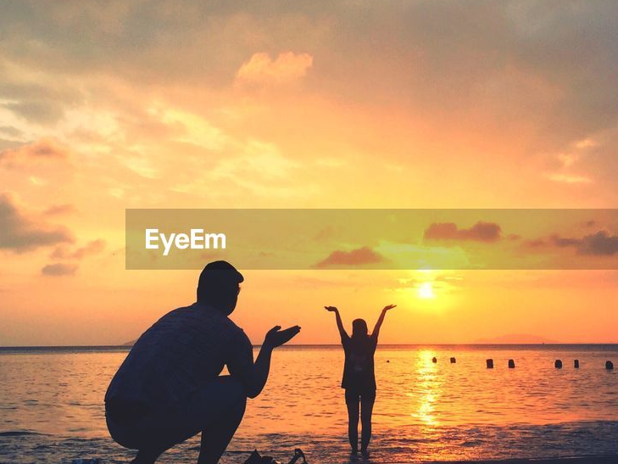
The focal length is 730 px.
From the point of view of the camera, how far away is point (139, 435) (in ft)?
20.2

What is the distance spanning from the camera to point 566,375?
198 ft

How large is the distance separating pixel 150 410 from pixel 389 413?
695 inches

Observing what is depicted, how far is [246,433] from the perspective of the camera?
17.5 m

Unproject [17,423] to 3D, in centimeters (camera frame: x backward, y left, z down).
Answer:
(-2068, 837, 550)

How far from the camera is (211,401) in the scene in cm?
621

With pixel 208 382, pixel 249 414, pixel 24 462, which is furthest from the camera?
pixel 249 414

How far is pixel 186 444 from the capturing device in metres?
14.8

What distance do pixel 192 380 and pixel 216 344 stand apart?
357 millimetres

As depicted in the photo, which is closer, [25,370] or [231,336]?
[231,336]

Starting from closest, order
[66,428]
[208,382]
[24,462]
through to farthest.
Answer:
[208,382] → [24,462] → [66,428]

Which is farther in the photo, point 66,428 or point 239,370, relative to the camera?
point 66,428

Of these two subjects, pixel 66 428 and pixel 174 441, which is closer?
pixel 174 441

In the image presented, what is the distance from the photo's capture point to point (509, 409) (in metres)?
25.0

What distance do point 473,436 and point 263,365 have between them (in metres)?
11.4

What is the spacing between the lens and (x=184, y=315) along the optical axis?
6351mm

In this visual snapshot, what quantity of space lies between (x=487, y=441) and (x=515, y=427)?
11.9 ft

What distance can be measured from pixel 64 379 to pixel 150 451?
47842mm

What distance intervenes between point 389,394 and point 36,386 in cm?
2152

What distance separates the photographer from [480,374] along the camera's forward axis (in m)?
62.6

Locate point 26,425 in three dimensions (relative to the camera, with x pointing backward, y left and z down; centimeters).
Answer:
(-2015, 789, 541)

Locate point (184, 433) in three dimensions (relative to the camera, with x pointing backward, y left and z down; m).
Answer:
(-6.28, 1.08, 1.75)

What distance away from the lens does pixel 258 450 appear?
14.8m
